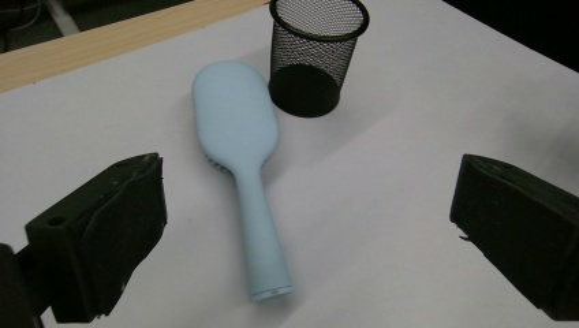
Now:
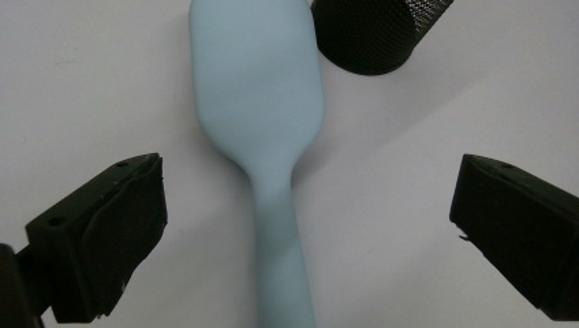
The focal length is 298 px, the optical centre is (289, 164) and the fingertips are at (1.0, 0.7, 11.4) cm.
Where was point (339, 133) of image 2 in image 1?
[294, 153]
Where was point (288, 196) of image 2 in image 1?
[260, 184]
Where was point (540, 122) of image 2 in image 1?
[436, 134]
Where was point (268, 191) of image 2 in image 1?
[245, 181]
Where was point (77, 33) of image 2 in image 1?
[119, 108]
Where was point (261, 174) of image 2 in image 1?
[240, 170]
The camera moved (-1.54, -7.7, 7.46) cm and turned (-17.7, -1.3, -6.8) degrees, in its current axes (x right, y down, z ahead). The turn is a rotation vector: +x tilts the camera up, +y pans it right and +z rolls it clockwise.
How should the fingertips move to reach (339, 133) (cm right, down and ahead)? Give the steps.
In image 1: (294, 153)
Lens distortion: small
Without the rotation = (294, 153) rotated by (17.7, 1.3, 6.8) degrees = (308, 58)
Disparity in y = 58 - 133 = -75 px
Pixels from centre = 58 - 164 = -106 px
Depth = (focal length · move down - pixels from centre · move ahead) / disparity = (298 · (-7.7) - (-106) · 7.46) / (-75) = (-2294.6 - (-790.76)) / (-75) = -1503.84 / (-75) = 20.1 cm
Right of the camera = (x - centre x) · depth / focal length = (339 - 289) · 20.1 / 298 = 3.4 cm
Down from the camera = (y - centre y) · depth / focal length = (133 - 164) · 20.1 / 298 = -2.1 cm
Offset = (right, down, depth) - fingertips = (3.4, -2.1, 20.1) - (1.0, 0.7, 11.4) = (2.4, -2.8, 8.7) cm
If I closed now, would that point be between the fingertips? no
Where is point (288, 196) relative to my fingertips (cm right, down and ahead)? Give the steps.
In image 1: (260, 184)
Lens distortion: small
Without the rotation = (260, 184) rotated by (17.7, 1.3, 6.8) degrees = (269, 87)
Disparity in y = 87 - 196 = -109 px
Pixels from centre = 87 - 164 = -77 px
Depth = (focal length · move down - pixels from centre · move ahead) / disparity = (298 · (-7.7) - (-77) · 7.46) / (-109) = (-2294.6 - (-574.42)) / (-109) = -1720.18 / (-109) = 15.8 cm
Right of the camera = (x - centre x) · depth / focal length = (288 - 289) · 15.8 / 298 = -0.1 cm
Down from the camera = (y - centre y) · depth / focal length = (196 - 164) · 15.8 / 298 = 1.7 cm
Offset = (right, down, depth) - fingertips = (-0.1, 1.7, 15.8) - (1.0, 0.7, 11.4) = (-1.1, 1.0, 4.4) cm
If I closed now, would that point be between the fingertips? no
